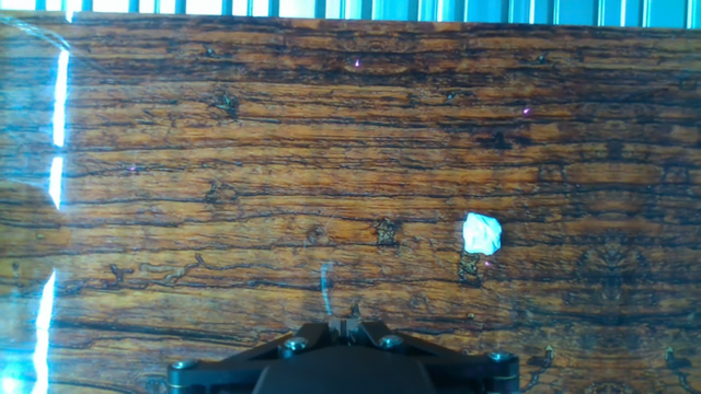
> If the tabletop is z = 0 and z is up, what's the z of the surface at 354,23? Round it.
0.00 m
